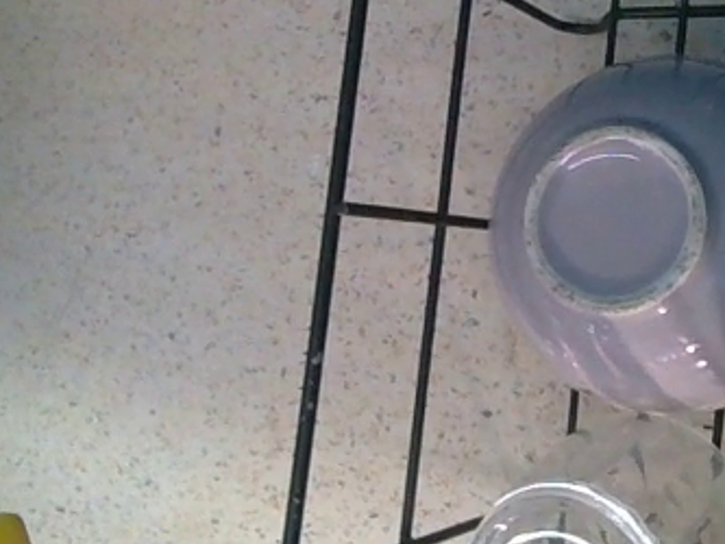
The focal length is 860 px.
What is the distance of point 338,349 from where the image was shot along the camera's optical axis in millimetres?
384

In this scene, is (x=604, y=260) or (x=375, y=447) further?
(x=375, y=447)

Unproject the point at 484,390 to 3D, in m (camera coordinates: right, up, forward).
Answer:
(0.050, -0.048, 0.343)

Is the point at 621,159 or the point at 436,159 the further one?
the point at 436,159

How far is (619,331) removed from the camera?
226 mm

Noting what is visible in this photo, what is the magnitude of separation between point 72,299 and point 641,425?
33.0 cm

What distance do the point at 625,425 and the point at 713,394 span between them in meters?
0.041

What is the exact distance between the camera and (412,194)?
1.199 ft

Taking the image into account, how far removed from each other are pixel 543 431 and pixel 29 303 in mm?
317

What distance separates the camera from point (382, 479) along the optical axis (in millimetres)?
367

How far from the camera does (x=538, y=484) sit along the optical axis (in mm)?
223

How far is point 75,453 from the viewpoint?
1.564 feet

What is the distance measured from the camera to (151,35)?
461mm

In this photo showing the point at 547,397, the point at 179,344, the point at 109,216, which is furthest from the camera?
the point at 109,216

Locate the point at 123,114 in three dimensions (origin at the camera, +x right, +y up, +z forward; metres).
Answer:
(-0.128, 0.085, 0.469)

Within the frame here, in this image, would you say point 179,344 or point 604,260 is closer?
point 604,260

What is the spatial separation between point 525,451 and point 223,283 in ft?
0.565

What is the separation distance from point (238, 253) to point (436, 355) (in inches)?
4.66

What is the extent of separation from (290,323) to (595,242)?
200 millimetres

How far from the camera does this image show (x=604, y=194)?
0.738ft

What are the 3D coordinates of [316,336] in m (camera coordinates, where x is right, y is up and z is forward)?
(-0.012, -0.018, 0.247)

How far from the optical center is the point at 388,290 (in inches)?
14.58

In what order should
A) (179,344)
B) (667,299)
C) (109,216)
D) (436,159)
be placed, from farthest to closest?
(109,216) > (179,344) > (436,159) > (667,299)
